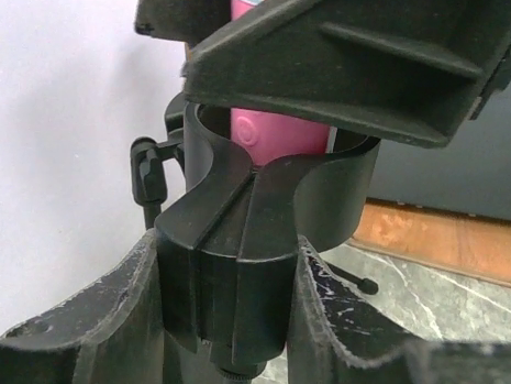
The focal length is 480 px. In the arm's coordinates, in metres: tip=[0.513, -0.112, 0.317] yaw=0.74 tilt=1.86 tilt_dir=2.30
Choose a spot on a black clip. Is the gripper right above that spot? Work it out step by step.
Black clip: at (274, 194)
Going straight down, the gripper lands at: (234, 242)
Error right in the image ≈ 0.012 m
Error up in the image ≈ -0.005 m, after correcting for the viewing angle (in raw pixels, the point is above the landing spot)
Image right, in the arm's axes = (cos(yaw), sin(yaw)) = (cos(0.74), sin(0.74)) = (0.738, 0.674)
Image up, in the arm's axes = (-sin(yaw), cos(yaw)) = (-0.674, 0.738)
Move = error right × image right + error up × image up = 0.012 × (0.738, 0.674) + (-0.005) × (-0.674, 0.738) = (0.012, 0.004) m
Target = tip + move = (0.513, -0.112) + (0.012, 0.004) = (0.525, -0.108) m
Distance to move = √(0.012² + 0.004²) = 0.013 m
Lined up (within 0.02 m)? 0.013 < 0.02, so yes
